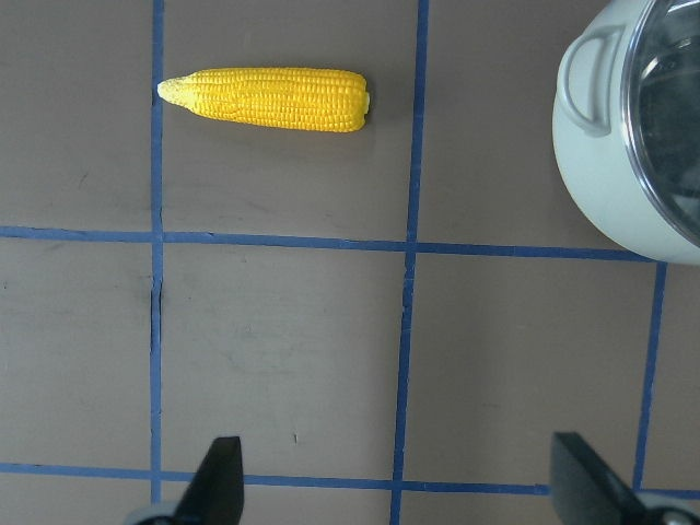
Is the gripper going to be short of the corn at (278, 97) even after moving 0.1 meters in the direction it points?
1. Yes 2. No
1
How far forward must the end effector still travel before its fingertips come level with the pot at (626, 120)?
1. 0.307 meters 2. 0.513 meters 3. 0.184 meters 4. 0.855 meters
3
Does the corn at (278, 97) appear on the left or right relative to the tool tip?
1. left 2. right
1
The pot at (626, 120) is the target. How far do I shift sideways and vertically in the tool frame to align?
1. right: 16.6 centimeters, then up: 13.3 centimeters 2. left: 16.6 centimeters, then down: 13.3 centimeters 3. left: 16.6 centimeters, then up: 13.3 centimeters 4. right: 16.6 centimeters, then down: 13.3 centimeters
1
